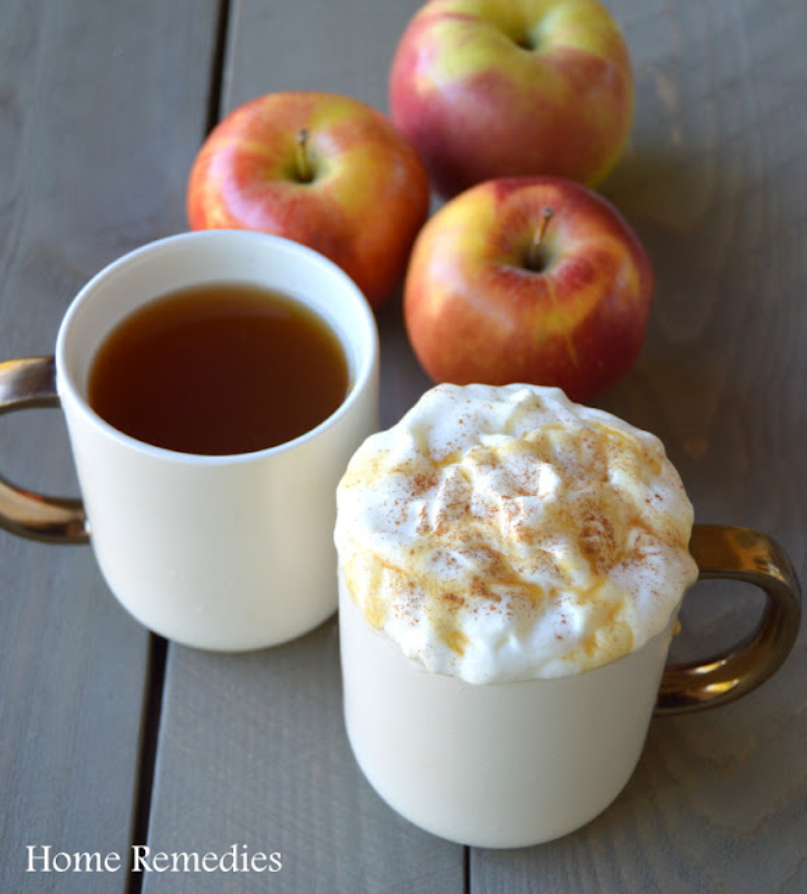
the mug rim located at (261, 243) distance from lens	48.4 centimeters
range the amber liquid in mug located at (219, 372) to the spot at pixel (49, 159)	16.5 centimeters
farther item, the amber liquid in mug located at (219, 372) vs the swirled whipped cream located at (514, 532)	the amber liquid in mug
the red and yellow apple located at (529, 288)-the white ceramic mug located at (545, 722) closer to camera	the white ceramic mug
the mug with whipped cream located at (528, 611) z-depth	39.3 centimeters
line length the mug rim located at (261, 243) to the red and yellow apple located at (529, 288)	8.4 centimeters
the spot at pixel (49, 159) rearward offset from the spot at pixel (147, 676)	12.6 centimeters
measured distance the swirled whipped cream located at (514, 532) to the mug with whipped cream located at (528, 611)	2.1 centimeters
